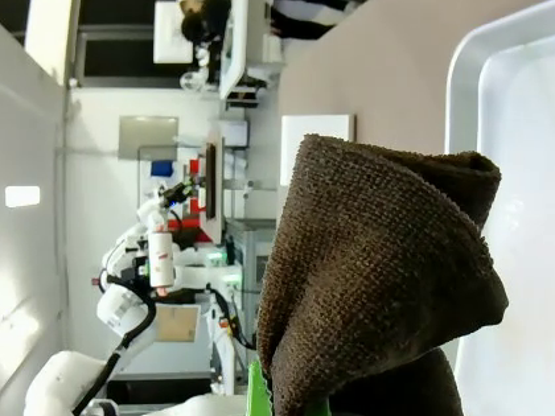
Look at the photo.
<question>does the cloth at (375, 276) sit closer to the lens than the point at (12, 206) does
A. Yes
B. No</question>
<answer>A</answer>
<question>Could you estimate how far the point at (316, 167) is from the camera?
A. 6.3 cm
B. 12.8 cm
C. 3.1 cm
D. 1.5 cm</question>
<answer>B</answer>
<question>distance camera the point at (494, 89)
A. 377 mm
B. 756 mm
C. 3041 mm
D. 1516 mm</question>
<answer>A</answer>
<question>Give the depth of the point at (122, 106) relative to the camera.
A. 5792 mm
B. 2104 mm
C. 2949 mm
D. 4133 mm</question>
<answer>A</answer>
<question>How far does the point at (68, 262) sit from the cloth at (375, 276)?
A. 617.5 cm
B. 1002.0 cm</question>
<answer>A</answer>
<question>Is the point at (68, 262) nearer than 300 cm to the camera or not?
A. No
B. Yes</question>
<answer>A</answer>
